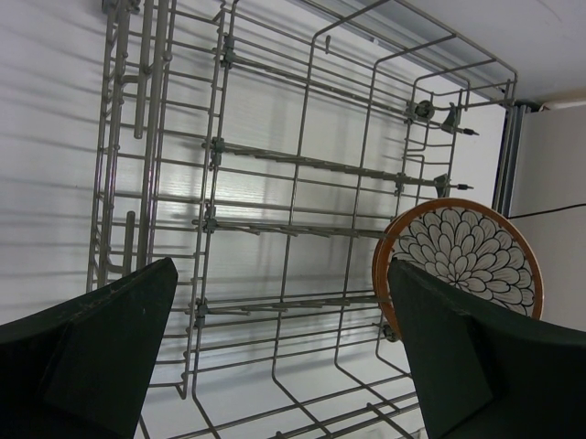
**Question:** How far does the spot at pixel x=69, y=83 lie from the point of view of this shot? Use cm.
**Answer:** 34.8

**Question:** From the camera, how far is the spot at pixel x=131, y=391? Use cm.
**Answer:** 10.8

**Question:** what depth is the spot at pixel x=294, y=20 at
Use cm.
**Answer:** 47.0

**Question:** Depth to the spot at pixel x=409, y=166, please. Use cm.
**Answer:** 61.4

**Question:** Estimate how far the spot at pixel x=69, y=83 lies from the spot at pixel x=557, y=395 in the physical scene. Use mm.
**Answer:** 426

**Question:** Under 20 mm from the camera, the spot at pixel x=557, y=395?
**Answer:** no

